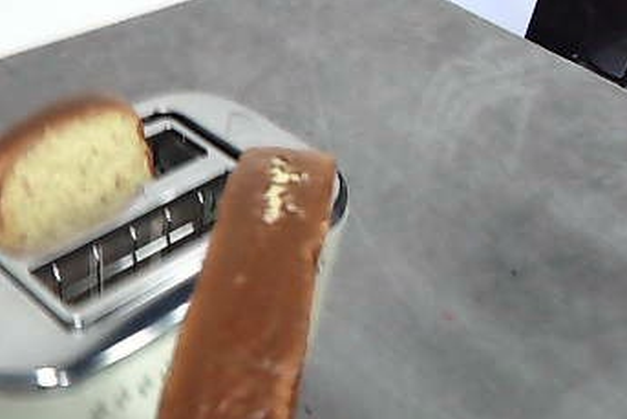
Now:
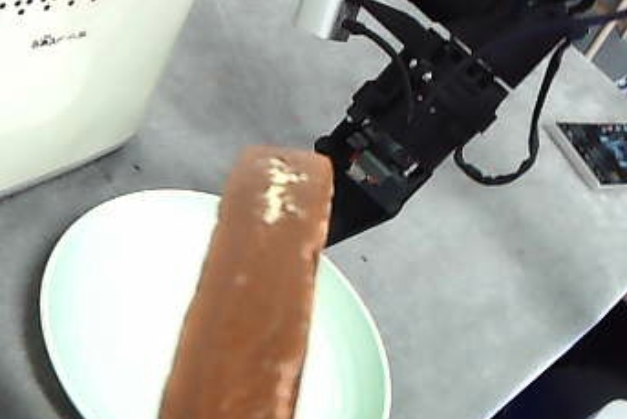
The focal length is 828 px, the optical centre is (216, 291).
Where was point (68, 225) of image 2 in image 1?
out of view
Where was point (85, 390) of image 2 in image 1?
out of view
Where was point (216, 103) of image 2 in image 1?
[370, 322]
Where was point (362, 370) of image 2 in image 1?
out of view
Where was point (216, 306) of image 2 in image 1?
moved
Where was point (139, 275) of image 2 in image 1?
out of view
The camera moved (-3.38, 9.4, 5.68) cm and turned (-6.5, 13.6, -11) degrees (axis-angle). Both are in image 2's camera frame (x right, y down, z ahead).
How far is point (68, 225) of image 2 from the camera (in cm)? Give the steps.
In image 1: out of view, so can't triangulate
Depth by eye ≈ 47.6 cm
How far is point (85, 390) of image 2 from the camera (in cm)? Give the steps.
In image 1: out of view, so can't triangulate
Depth by eye ≈ 39.8 cm
